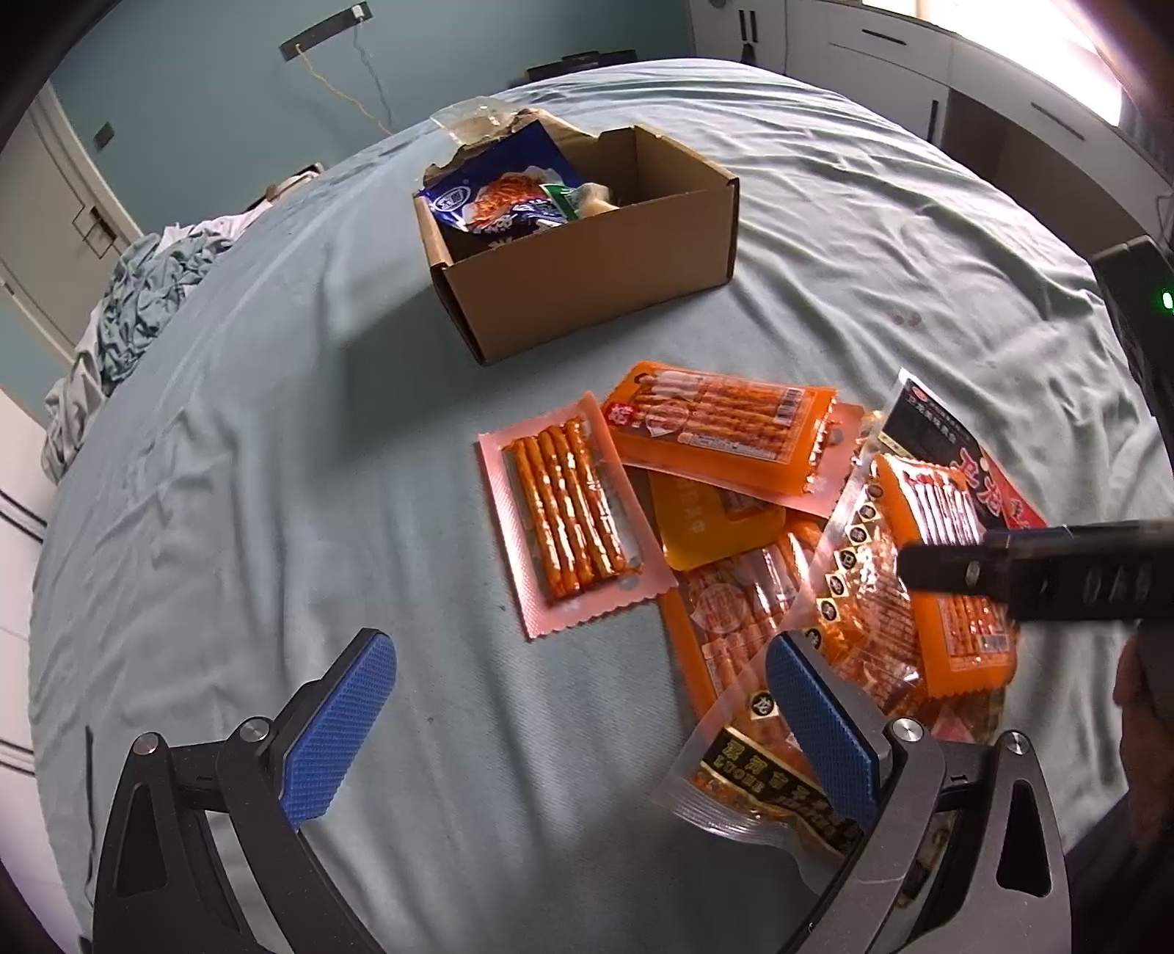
The packet seen at (585,555) is approximately 63 mm in width.
The bed sheet seen at (279,488) lies at roughly 249 mm from the camera.
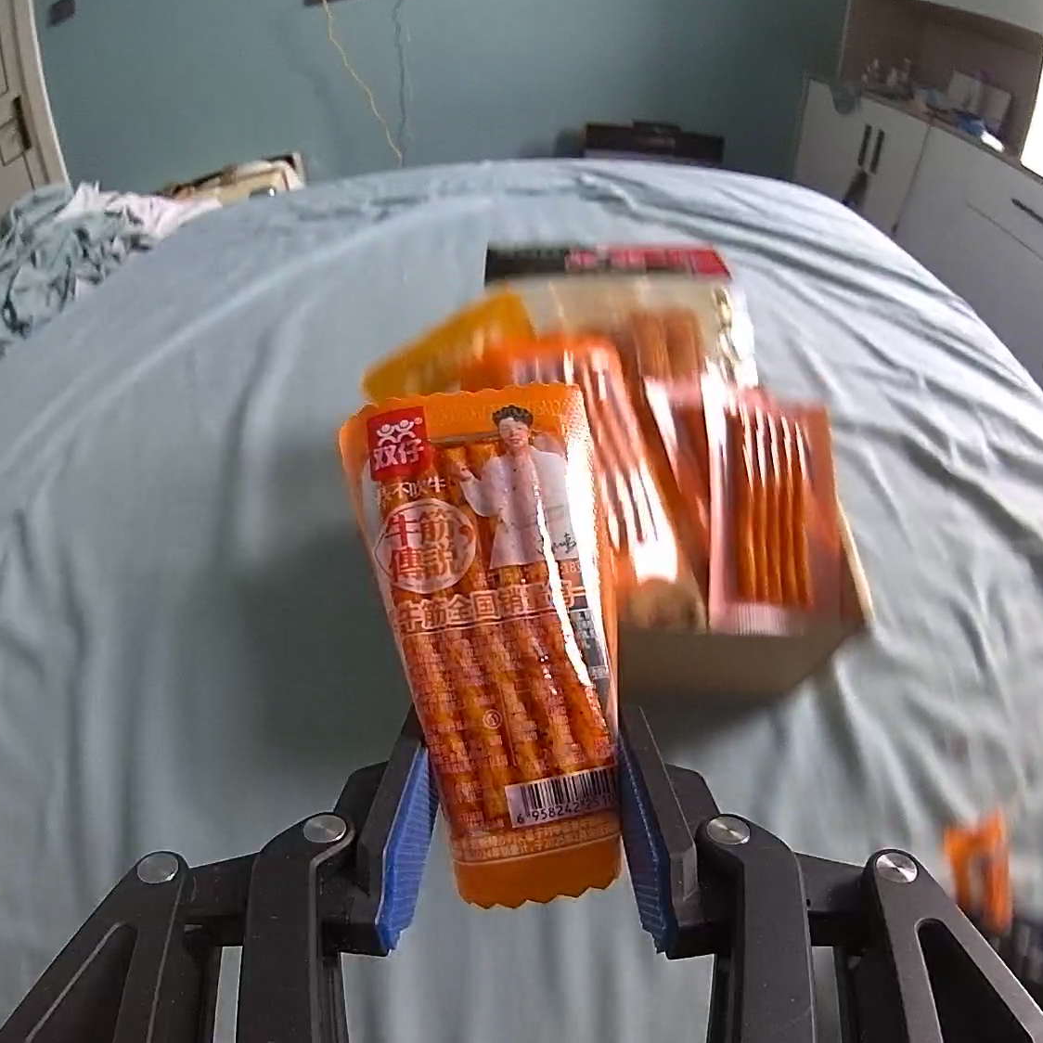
The orange packet seen at (475,493) is approximately 40 mm in width.
The cardboard box seen at (655,660) lies at roughly 232 mm from the camera.
